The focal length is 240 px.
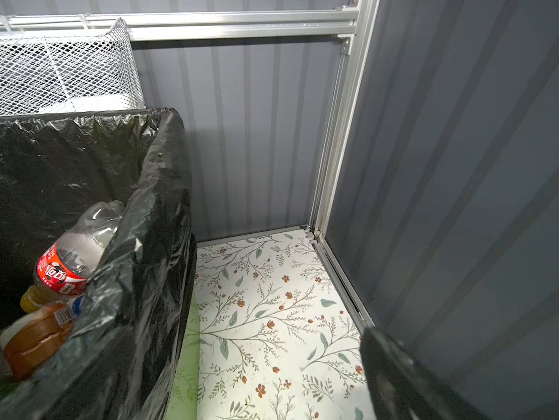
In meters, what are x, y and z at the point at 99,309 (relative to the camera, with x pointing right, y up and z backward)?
(-0.073, -0.038, -0.086)

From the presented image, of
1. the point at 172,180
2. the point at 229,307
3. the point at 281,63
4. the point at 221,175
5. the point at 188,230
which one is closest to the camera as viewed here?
the point at 172,180

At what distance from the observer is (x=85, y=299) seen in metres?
0.091

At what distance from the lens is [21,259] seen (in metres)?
0.301

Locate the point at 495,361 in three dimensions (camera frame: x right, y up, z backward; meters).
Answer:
(0.248, -0.165, -0.317)

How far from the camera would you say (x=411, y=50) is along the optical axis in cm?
36.0

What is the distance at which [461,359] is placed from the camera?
1.179 feet

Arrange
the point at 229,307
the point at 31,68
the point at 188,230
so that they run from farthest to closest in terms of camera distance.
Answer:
the point at 229,307
the point at 31,68
the point at 188,230

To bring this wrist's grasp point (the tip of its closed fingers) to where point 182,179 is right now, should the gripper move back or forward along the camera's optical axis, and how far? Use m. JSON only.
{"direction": "forward", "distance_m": 0.074}

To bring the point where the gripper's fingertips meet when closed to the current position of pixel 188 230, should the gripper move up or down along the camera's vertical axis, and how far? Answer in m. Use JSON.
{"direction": "up", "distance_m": 0.032}

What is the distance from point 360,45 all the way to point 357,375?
1.769ft

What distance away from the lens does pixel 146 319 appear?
112 millimetres

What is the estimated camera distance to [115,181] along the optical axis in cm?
29.4

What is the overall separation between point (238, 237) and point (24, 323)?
457 millimetres

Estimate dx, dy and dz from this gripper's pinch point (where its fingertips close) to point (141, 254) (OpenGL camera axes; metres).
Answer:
(-0.054, 0.028, -0.014)

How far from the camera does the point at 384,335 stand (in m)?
0.093

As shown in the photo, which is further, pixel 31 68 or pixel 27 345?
pixel 31 68

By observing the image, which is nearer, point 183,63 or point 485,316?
point 485,316

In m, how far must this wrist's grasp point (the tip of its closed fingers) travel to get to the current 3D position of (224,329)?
0.413

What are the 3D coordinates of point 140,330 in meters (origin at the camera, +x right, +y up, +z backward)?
(-0.067, -0.054, -0.106)

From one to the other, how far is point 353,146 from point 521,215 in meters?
0.298

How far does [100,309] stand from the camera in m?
0.086

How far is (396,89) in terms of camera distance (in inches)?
15.56

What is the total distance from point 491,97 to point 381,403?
316 mm

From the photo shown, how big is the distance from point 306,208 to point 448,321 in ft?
1.263

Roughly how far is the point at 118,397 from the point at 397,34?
0.489 meters

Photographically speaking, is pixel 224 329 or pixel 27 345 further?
pixel 224 329
